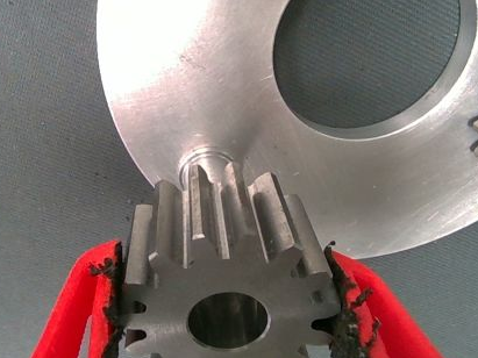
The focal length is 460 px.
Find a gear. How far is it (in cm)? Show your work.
Location: (229, 286)
Endpoints: (126, 276), (330, 276)
Apparent size = 330 - 126 = 204 px
Real size ≈ 3.6 cm
Depth = focal length * real size / apparent size = 460 * 3.6 / 204 = 8.1 cm
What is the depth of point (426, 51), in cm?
12.3
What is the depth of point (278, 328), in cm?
8.5
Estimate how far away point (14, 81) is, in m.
0.12
